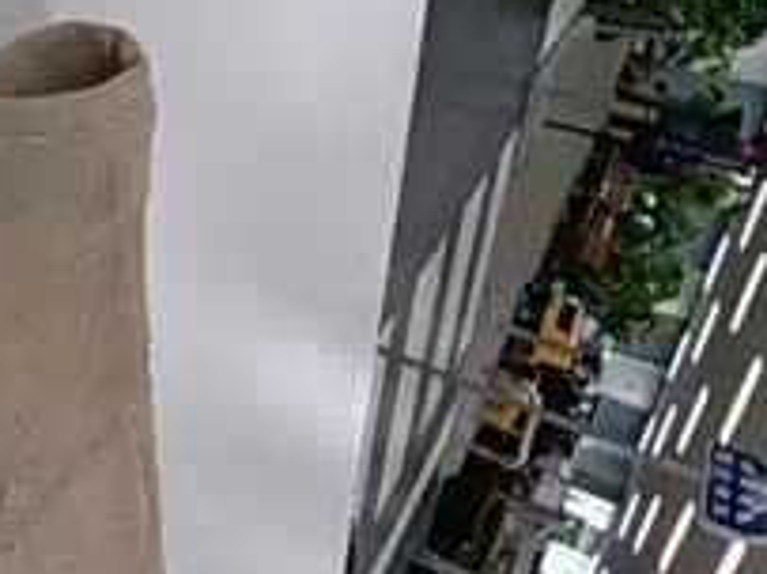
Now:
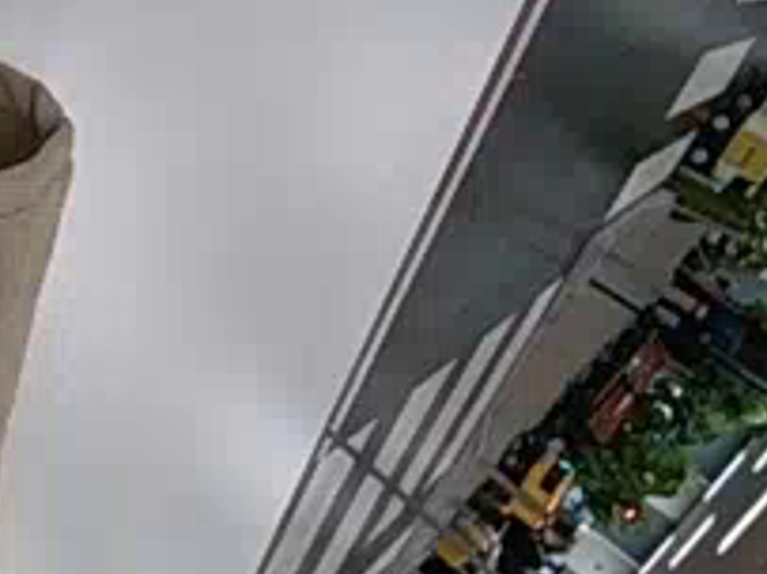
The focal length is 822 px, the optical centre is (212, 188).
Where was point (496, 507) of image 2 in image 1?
[525, 361]
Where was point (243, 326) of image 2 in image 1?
[297, 212]
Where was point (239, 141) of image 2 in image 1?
[253, 19]
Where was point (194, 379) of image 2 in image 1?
[269, 277]
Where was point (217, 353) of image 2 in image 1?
[282, 245]
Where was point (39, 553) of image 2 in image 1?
[181, 487]
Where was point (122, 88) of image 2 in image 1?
out of view
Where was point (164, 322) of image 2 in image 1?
[232, 224]
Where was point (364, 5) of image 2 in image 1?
out of view
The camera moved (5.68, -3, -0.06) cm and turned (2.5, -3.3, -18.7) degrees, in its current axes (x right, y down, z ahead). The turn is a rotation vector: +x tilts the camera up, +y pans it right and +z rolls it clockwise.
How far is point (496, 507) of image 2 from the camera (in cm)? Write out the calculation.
Match in image 1: (525, 361)
Lens distortion: small
Without the rotation = (525, 361) rotated by (-2.5, 3.3, 18.7) degrees = (503, 505)
Disparity in x = 503 - 496 = 7 px, too small to triangulate
Depth by eye ~ 889.5 cm
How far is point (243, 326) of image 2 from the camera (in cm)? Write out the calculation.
Match in image 1: (297, 212)
Lens distortion: small
Without the rotation = (297, 212) rotated by (-2.5, 3.3, 18.7) degrees = (326, 282)
Disparity in x = 326 - 243 = 83 px
Pixels from centre = 326 - 212 = 114 px
Depth = (focal length * move right - pixels from centre * move ahead) / disparity = (822 * 5.68 - 114 * (-0.06)) / 83 = (4668.96 - (-6.84)) / 83 = 4675.8 / 83 = 56.3 cm
